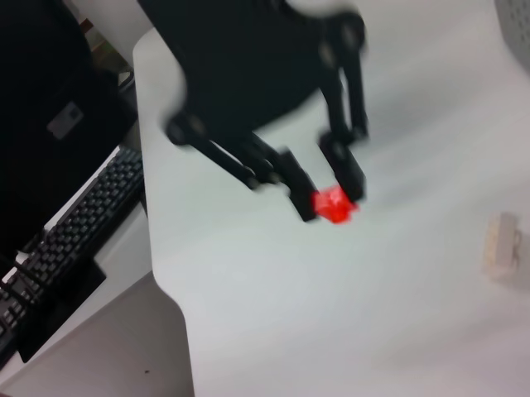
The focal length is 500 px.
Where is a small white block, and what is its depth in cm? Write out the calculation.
Location: (503, 237)
Edge pixels: (499, 278), (505, 212)
Size in the image = sqrt((505 - 499)^2 + (278 - 212)^2) = 66 px
Real size: about 3.7 cm
Depth = focal length * real size / size in the image = 500 * 3.7 / 66 = 28.0 cm
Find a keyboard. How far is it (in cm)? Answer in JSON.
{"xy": [34, 293], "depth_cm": 76.7}
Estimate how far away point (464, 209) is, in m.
0.302
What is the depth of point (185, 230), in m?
0.418
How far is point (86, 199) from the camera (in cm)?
82.9
